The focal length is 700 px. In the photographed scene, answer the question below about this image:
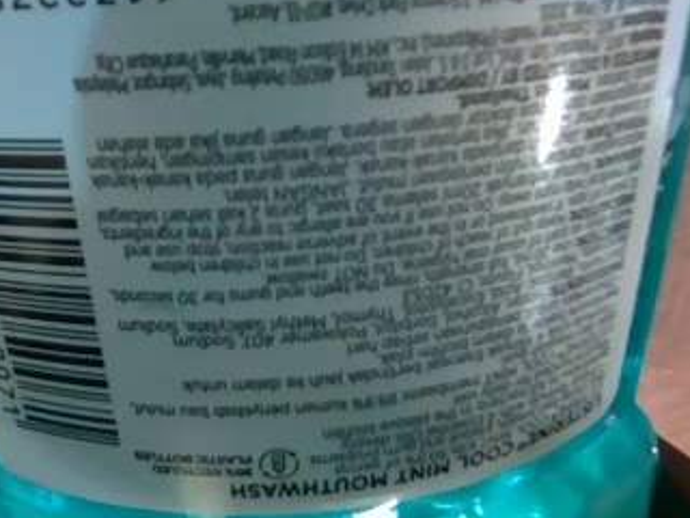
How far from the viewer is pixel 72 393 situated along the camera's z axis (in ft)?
0.20

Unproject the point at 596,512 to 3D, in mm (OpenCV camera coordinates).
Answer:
(25, 26, 75)

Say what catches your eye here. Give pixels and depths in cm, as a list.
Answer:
- mouthwash bottle (315,156): 5.3 cm

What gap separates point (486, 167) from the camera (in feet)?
0.19

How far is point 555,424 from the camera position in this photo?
72mm

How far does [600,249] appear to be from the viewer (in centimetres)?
6.9

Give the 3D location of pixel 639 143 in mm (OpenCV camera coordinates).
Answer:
(27, -11, 67)

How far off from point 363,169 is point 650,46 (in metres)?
0.03

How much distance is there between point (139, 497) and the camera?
64 mm

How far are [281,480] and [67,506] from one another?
0.83 inches

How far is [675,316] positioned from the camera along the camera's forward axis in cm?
10.7

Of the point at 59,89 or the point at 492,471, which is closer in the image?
the point at 59,89

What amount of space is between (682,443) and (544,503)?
0.200 ft

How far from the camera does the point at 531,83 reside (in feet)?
0.19

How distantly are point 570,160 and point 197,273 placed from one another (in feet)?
0.11

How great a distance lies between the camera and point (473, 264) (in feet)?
0.20
